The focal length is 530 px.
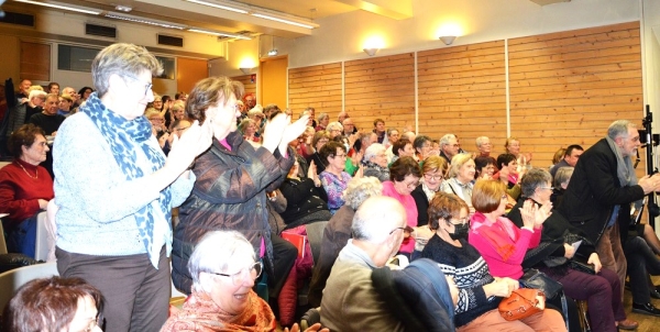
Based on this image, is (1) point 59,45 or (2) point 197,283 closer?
(2) point 197,283

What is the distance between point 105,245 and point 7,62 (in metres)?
10.2

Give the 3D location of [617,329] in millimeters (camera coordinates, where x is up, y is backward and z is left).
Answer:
(-1015, -3285, -1787)

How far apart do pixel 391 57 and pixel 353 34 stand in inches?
39.7

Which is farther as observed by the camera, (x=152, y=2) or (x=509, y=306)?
(x=152, y=2)

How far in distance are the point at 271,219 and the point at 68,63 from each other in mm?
9104

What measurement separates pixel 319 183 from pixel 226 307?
110 inches

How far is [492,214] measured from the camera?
3.12 m

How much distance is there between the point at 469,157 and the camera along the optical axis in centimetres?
457

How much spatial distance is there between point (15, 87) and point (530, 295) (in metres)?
10.6

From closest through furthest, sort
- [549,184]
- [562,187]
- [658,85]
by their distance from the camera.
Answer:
[549,184]
[562,187]
[658,85]

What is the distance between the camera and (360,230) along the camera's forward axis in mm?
1880

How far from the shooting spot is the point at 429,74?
29.2ft

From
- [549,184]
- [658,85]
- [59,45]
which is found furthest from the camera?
[59,45]

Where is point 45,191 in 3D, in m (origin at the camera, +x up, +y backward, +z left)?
(-0.18, -3.73, 2.01)

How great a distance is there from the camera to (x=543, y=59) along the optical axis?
7648 millimetres

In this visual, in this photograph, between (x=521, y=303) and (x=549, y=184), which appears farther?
(x=549, y=184)

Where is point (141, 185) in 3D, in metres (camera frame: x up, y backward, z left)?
(-0.06, -1.51, 0.54)

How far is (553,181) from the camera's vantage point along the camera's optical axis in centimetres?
479

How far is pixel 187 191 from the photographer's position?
1.81m

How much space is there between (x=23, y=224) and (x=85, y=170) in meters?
2.36

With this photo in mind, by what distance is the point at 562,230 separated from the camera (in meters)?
3.52

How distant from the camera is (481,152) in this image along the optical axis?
23.2ft
